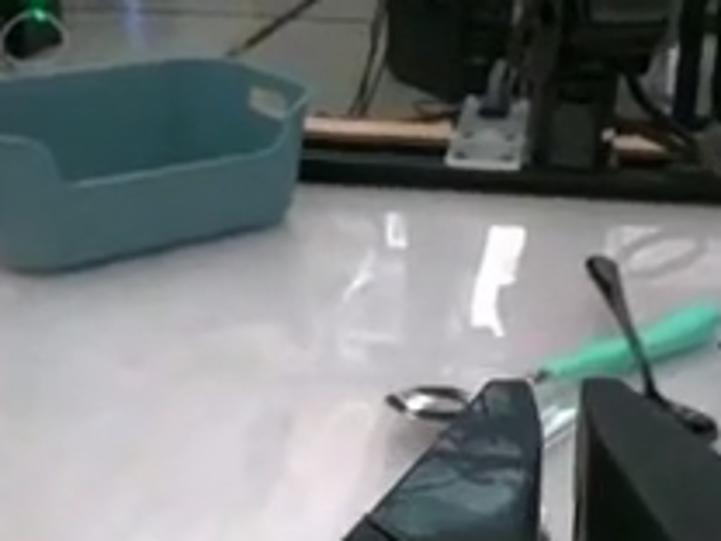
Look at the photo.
From where this photo was taken, how far away is the spot at pixel 597,140, in cm?
74.6
depth from camera for the spot at pixel 136,78
[cm]
73.3
Quick one: depth of the spot at pixel 407,175, in cm?
75.6
In the actual world, the spot at pixel 136,78 is how far from the spot at pixel 698,317, in cm?
39.3
distance from camera to the spot at pixel 233,223, in cm?
66.3
In three-dimensional space, how far apart are the spot at pixel 407,175 and the spot at pixel 622,60, in cm?
16.1
